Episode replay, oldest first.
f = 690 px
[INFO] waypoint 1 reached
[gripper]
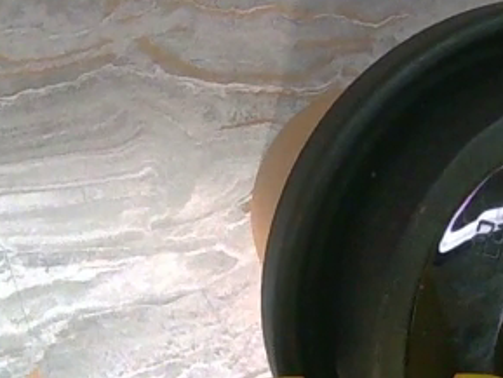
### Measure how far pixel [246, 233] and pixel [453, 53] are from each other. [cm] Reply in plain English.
From pixel [246, 233] to pixel [453, 53] it is 9.9 cm.

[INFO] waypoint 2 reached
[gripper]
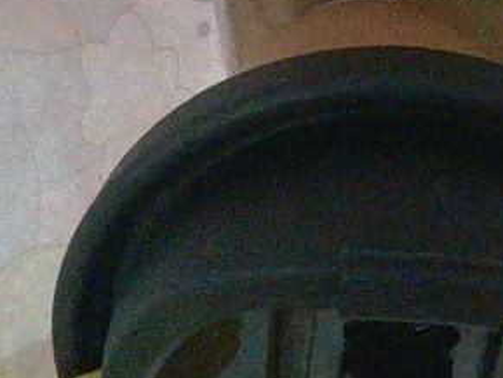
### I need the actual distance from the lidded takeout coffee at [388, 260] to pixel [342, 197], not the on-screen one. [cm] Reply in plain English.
The actual distance between the lidded takeout coffee at [388, 260] and pixel [342, 197] is close to 0.9 cm.

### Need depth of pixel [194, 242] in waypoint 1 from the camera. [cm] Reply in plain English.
Pixel [194, 242] in waypoint 1 appears at a camera distance of 18.4 cm.

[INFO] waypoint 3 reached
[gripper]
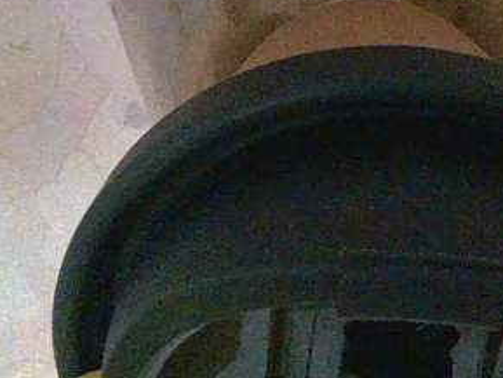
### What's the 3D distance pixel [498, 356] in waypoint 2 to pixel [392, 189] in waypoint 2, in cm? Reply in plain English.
Pixel [498, 356] in waypoint 2 and pixel [392, 189] in waypoint 2 sit about 2.1 cm from each other.

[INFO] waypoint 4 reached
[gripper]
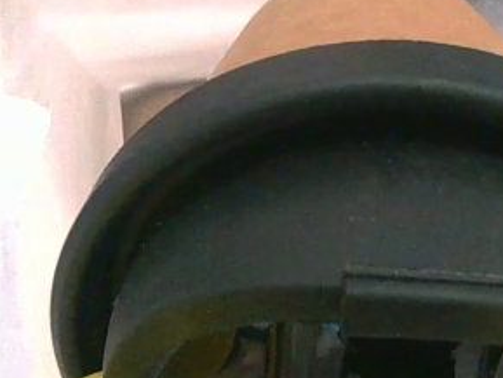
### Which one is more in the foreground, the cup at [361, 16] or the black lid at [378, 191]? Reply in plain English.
The nearer to the camera, of the cup at [361, 16] and the black lid at [378, 191], is the black lid.

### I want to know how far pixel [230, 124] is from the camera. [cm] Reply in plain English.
Along the camera's viewing axis, pixel [230, 124] is 7.7 cm out.

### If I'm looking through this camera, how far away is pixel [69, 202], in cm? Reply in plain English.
By my estimate, pixel [69, 202] is 31.6 cm from the camera.

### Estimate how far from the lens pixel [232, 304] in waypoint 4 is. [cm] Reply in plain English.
Pixel [232, 304] in waypoint 4 sits 7.0 cm from the camera.

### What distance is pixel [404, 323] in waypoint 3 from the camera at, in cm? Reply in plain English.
The scene depth at pixel [404, 323] in waypoint 3 is 7.4 cm.

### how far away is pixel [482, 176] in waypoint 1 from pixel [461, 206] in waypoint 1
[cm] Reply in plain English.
The distance of pixel [461, 206] in waypoint 1 from pixel [482, 176] in waypoint 1 is about 0.9 cm.

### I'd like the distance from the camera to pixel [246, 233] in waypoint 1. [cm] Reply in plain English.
By my estimate, pixel [246, 233] in waypoint 1 is 18.7 cm from the camera.

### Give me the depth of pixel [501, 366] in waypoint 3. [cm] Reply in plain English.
Pixel [501, 366] in waypoint 3 sits 7.4 cm from the camera.

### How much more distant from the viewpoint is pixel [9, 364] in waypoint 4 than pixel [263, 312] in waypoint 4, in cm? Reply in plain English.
Compared with pixel [263, 312] in waypoint 4, pixel [9, 364] in waypoint 4 is farther from the lens by 15.0 cm.

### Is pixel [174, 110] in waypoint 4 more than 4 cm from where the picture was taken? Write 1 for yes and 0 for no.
1

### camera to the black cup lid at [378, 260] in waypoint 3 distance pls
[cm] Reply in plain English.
The black cup lid at [378, 260] in waypoint 3 has a depth from the camera of 6.8 cm.

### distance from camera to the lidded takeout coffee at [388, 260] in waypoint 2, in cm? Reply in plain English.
The z-distance from the camera to the lidded takeout coffee at [388, 260] in waypoint 2 is 6.2 cm.

